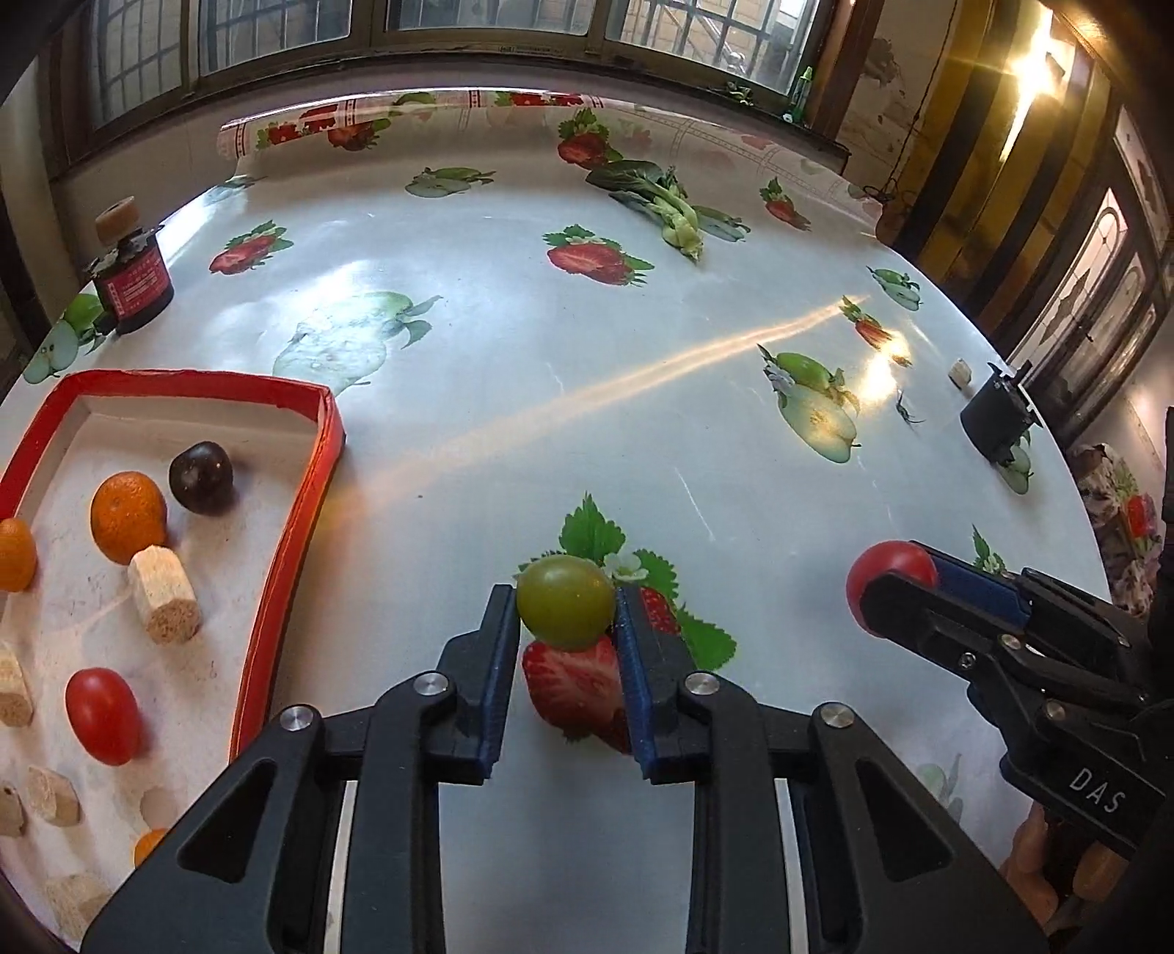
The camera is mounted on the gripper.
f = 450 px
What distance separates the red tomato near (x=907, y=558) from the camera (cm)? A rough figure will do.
11
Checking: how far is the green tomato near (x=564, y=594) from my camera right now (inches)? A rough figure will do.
4
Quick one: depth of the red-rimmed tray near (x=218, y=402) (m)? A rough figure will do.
0.15
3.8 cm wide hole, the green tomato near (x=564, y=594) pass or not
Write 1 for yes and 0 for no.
1
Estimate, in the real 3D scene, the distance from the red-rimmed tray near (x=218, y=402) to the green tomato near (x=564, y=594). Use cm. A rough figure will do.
17
